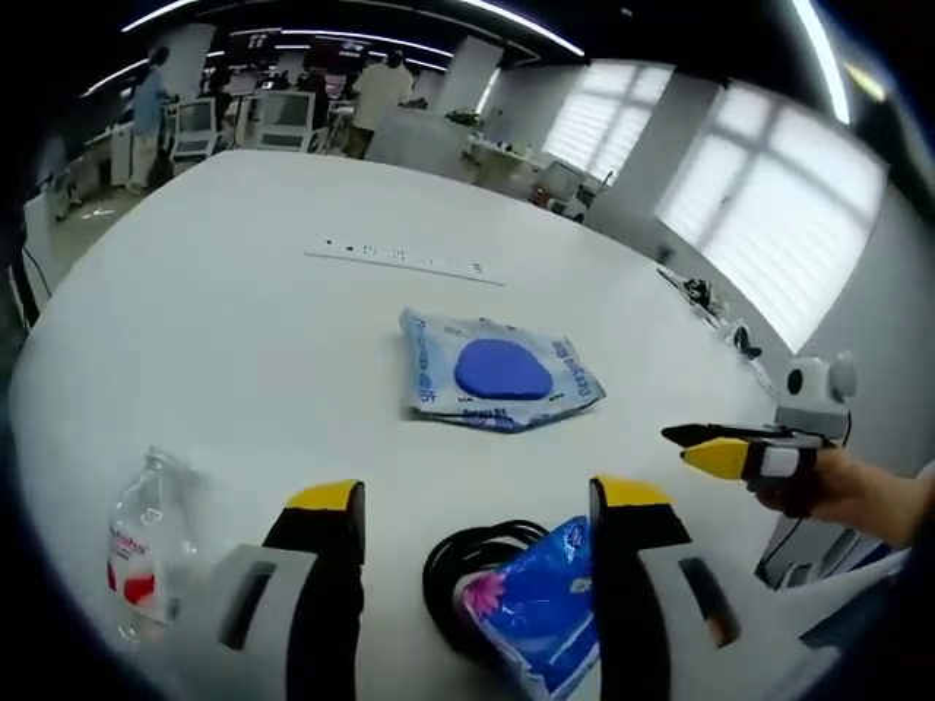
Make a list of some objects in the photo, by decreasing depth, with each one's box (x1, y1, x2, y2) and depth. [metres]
1. white office chair: [308, 127, 332, 155]; 1.927 m
2. wet wipes package: [400, 308, 606, 432]; 0.289 m
3. black coiled cable: [422, 520, 548, 667]; 0.173 m

